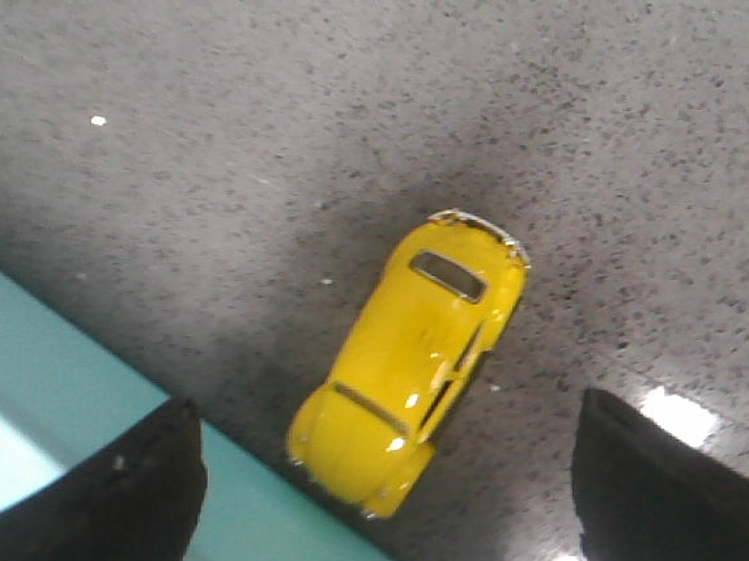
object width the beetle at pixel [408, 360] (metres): 0.04
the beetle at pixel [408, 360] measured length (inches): 4
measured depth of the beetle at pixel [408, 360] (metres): 0.20
